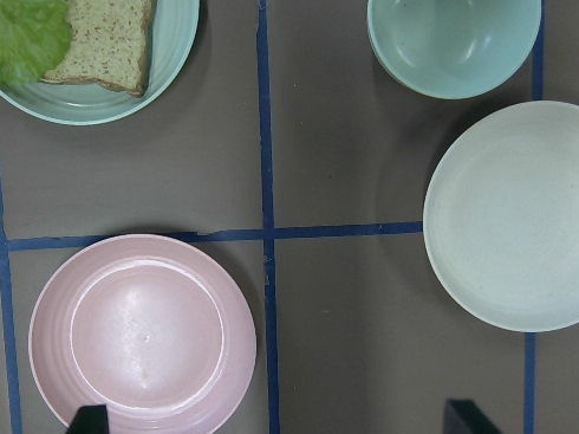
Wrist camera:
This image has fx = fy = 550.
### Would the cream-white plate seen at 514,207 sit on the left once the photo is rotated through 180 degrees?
yes

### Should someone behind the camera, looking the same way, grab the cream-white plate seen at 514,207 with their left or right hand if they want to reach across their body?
left

